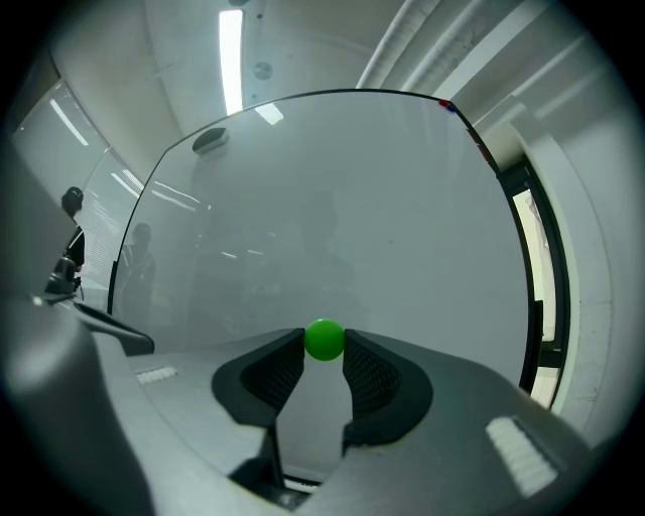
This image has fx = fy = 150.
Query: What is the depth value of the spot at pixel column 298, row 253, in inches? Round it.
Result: 8 in.
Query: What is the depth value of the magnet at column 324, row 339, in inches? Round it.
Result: 4 in.
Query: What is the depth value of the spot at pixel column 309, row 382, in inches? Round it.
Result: 6 in.
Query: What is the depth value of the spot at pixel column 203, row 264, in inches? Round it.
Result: 9 in.
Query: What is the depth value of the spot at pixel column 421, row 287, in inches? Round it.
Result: 6 in.
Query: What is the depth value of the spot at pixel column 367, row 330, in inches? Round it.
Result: 6 in.
